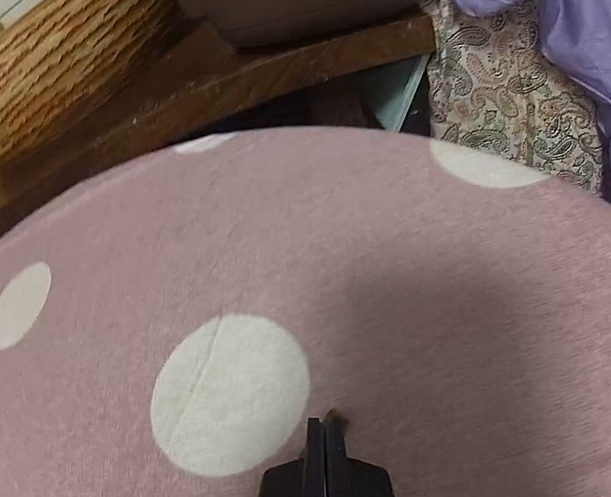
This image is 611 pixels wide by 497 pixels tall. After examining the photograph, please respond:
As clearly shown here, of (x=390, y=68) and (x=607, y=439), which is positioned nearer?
(x=607, y=439)

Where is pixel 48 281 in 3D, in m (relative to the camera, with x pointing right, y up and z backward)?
(-0.169, -0.015, -0.245)

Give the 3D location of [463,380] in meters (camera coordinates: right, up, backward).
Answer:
(0.054, -0.044, -0.133)

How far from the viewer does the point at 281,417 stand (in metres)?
0.144

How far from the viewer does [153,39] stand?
0.412m

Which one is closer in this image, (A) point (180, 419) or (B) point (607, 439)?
(B) point (607, 439)

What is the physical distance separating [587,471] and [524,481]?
2.2 centimetres

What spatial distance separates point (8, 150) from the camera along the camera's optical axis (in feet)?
1.241

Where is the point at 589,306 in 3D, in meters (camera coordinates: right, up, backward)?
(0.106, -0.017, -0.133)

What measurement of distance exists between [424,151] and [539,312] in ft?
0.337

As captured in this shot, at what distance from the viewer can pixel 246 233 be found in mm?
208

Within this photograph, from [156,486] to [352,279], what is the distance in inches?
4.54

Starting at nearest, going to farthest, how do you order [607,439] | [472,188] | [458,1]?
[607,439] < [472,188] < [458,1]

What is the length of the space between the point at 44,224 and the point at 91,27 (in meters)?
0.195

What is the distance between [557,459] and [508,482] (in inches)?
0.72

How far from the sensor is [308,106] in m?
0.396

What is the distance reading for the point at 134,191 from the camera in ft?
0.882

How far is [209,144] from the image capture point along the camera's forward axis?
0.271 m

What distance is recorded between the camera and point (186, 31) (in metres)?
0.463

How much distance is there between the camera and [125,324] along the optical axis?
0.646 feet

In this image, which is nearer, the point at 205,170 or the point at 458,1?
the point at 205,170

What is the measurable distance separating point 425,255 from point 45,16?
14.90 inches

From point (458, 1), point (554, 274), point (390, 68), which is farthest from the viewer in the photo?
point (390, 68)
